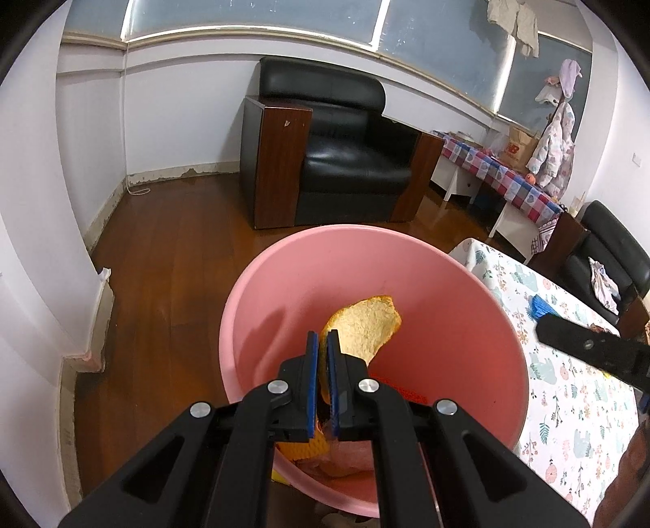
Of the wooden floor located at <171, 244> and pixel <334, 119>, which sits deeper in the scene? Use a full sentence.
Of the two, the wooden floor located at <171, 244> and pixel <334, 119>, the farther is pixel <334, 119>.
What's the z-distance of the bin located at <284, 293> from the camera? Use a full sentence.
In camera coordinates, the bin located at <284, 293> has a depth of 20.3 cm.
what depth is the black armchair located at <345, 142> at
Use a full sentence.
The depth of the black armchair located at <345, 142> is 118.1 cm.
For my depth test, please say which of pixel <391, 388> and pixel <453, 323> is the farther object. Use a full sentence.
Between pixel <391, 388> and pixel <453, 323>, the one lying at greater depth is pixel <453, 323>.
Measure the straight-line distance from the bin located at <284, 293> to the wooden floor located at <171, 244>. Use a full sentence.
Measured in 3D, the distance from the bin located at <284, 293> to the wooden floor located at <171, 244> is 95.3 cm.
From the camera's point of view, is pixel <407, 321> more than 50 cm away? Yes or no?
No
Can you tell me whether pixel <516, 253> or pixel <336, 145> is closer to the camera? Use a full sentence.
Looking at pixel <516, 253> and pixel <336, 145>, the camera sits closer to pixel <336, 145>.
